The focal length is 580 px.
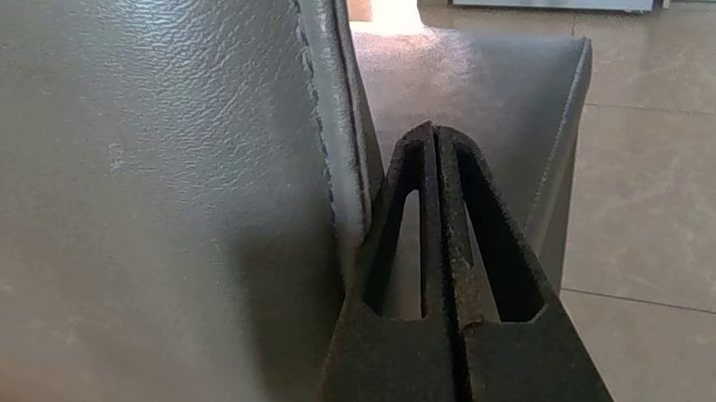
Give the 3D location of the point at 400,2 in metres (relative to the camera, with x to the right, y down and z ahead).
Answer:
(0.149, -0.669, 1.918)

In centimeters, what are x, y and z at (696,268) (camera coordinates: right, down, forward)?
(57.4, 11.4, 95.5)

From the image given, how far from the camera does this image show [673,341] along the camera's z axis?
859 mm

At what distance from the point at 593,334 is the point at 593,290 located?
0.088 meters

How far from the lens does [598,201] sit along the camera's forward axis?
110.4 centimetres

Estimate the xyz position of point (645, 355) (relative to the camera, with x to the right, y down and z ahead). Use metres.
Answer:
(0.427, 0.229, 0.846)

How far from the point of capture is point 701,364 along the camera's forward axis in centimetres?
82.5

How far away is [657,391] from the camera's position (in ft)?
2.637

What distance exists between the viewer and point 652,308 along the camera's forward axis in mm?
907

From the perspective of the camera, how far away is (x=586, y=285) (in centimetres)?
95.6

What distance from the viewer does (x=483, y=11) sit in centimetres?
183.2

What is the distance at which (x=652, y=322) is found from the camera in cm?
88.7

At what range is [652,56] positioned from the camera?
149.6cm

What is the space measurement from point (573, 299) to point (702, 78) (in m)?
0.830
